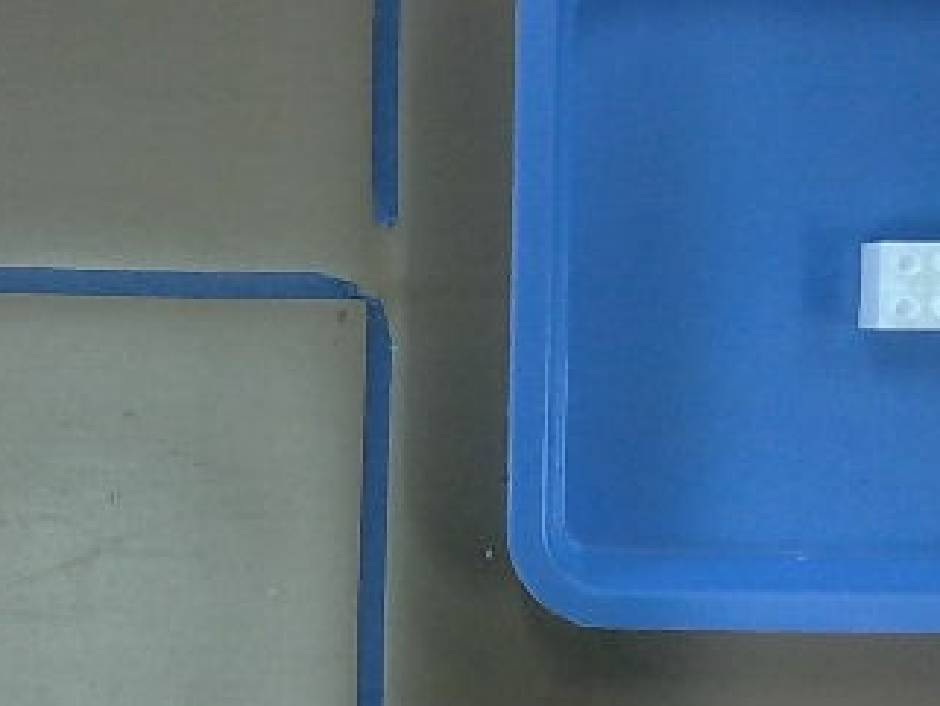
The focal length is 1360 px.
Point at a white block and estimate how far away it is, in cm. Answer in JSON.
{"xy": [912, 285], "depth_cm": 49.3}
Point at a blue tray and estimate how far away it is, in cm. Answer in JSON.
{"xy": [774, 77], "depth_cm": 50.6}
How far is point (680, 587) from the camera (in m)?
0.503
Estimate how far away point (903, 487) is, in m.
0.520
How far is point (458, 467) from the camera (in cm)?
52.4
